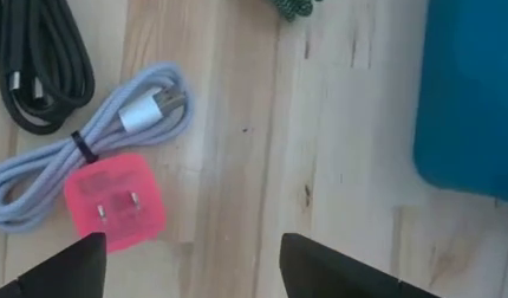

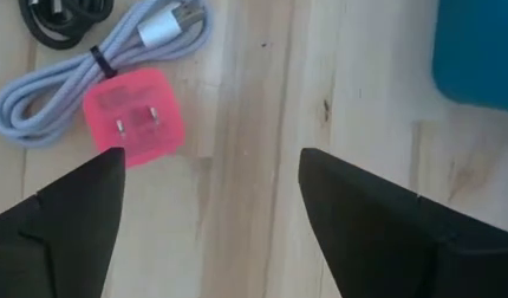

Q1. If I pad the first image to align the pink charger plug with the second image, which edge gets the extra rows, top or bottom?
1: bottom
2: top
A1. 1

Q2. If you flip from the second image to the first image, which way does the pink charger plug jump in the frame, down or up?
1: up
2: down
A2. 2

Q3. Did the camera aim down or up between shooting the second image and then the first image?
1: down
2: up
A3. 2

